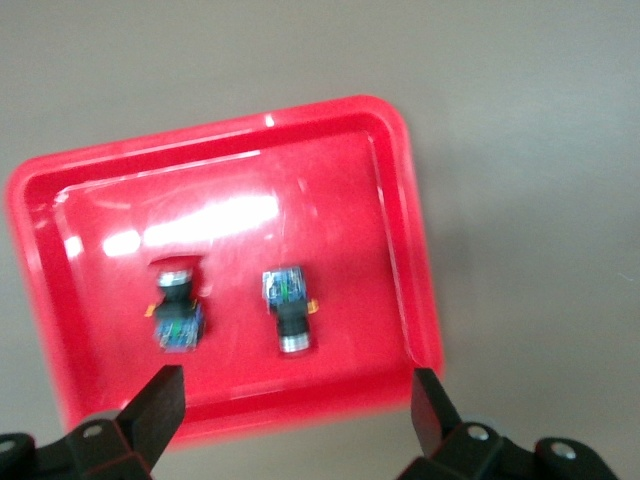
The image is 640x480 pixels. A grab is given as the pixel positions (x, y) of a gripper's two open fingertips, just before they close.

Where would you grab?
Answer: [[148, 305], [211, 295]]

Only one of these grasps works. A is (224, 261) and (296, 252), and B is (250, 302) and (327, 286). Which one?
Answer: B

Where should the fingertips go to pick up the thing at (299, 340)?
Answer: [[260, 310], [321, 299]]

